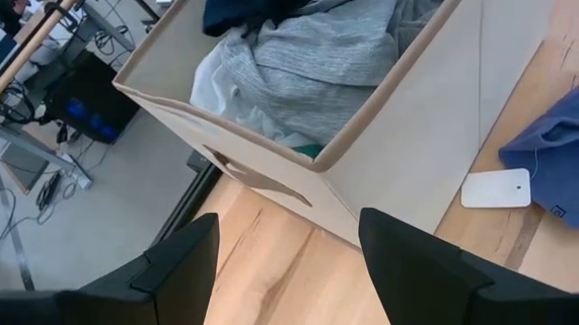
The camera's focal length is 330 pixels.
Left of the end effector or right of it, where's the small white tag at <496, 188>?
Right, as far as I can tell.
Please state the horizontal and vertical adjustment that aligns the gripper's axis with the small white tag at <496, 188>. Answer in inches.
Aligning the claw with the small white tag at <496, 188> in the gripper frame takes 8.0 in right and 2.3 in down.
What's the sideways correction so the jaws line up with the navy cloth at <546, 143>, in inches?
Probably 8.7 in right.
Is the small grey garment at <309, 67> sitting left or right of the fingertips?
The answer is right.
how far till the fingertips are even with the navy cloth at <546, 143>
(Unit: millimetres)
It's 156 mm.
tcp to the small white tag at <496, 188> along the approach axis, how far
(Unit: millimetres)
About 173 mm, forward only.
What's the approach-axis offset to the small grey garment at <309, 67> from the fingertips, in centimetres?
Looks like 17.4 cm.
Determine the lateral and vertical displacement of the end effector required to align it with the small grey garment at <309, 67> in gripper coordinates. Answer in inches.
Move the gripper 1.2 in right and 1.7 in up.
